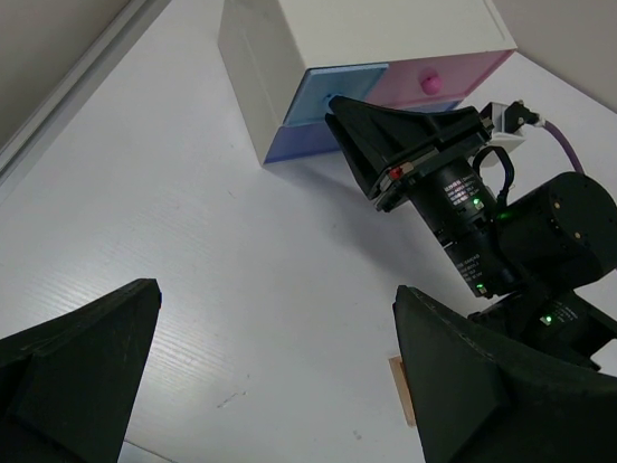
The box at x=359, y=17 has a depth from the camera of 37.2 cm.
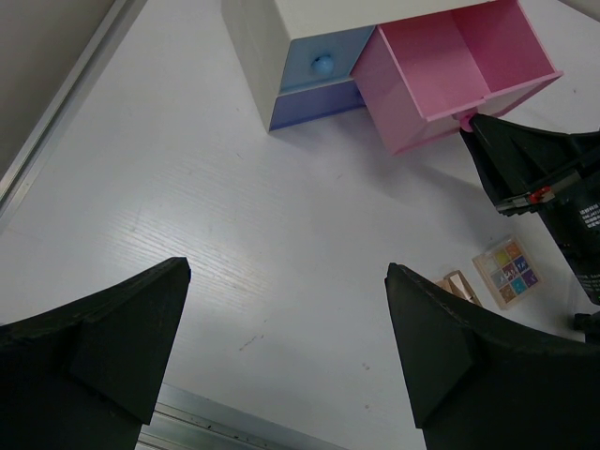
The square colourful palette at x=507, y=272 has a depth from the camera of 44.5 cm.
